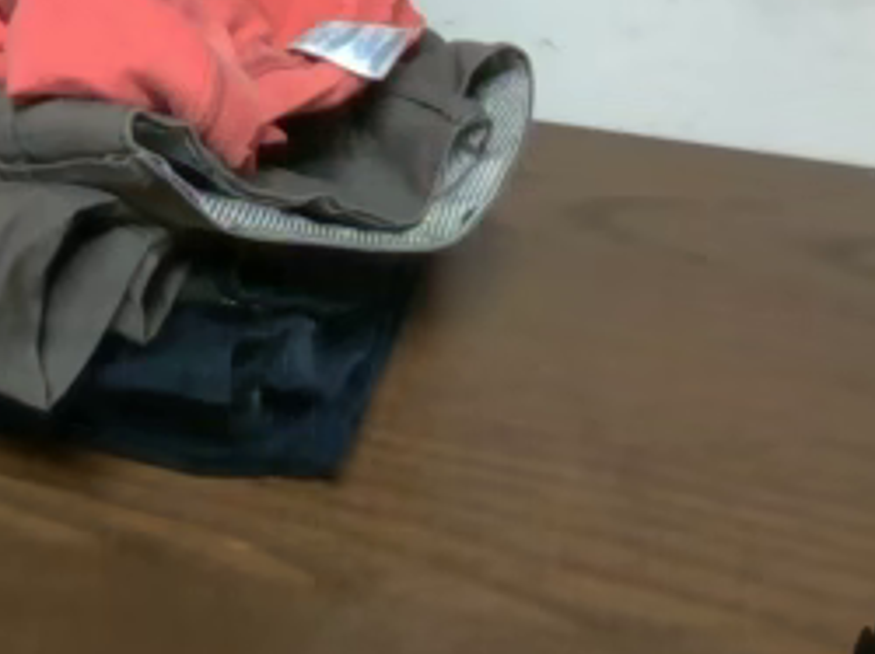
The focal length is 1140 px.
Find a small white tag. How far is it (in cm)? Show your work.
Position in the image: (358, 43)
Endpoints: (292, 45), (400, 54)
Size in pixels = √((400 − 292)² + (54 − 45)²) = 108 px
Physical size ≈ 3.6 cm
Distance from the camera = focal length × physical size ÷ size in pixels = 1140 × 3.6 ÷ 108 = 38.0 cm
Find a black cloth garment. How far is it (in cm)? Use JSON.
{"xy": [232, 400], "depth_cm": 32.7}
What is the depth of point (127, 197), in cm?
27.7
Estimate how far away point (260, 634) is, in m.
0.305
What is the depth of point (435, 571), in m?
0.329
